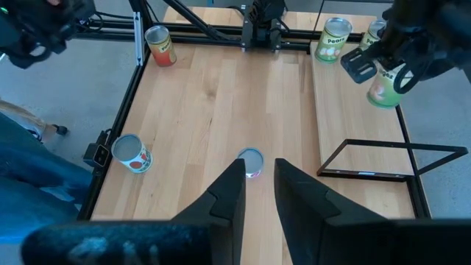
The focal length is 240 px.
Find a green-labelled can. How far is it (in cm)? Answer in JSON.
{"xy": [383, 96], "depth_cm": 55.4}
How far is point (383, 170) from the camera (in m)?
0.522
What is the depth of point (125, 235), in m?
0.033
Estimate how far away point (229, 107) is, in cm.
66.7
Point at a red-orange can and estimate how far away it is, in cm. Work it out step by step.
Location: (157, 34)
Edge pixels: (154, 27), (167, 66)
Apparent size = √((167 - 154)² + (66 - 27)²) = 41 px
True size ≈ 11.5 cm
Distance from the camera = focal length · true size / apparent size = 240 · 11.5 / 41 = 67.3 cm
